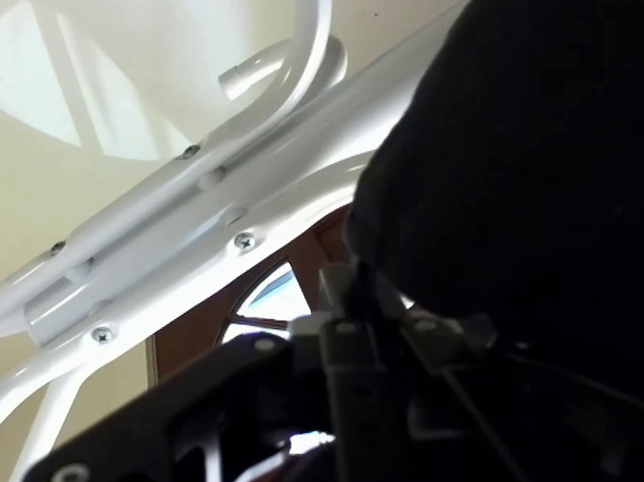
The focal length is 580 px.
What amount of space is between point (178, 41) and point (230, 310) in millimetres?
744

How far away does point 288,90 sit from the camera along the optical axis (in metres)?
0.265

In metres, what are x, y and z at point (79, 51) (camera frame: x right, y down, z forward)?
(-0.620, -0.485, 1.422)

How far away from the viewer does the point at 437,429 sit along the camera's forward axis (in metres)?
0.107

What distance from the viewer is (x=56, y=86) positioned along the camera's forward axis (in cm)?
144.3

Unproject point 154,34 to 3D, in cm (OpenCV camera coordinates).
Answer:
(-43.5, -53.9, 146.7)

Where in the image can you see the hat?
(573, 124)

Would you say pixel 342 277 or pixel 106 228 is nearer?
pixel 342 277

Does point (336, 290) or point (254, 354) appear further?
point (336, 290)

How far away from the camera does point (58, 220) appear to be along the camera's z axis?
5.358 ft

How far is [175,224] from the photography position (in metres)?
0.274

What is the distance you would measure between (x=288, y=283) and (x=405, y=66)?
1.347 metres

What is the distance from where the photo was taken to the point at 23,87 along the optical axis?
140.7 cm

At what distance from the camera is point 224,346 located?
119 mm

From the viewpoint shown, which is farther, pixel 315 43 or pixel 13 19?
pixel 13 19

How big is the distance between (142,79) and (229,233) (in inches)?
55.04

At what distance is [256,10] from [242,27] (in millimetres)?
55

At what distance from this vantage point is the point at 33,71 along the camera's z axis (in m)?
1.400
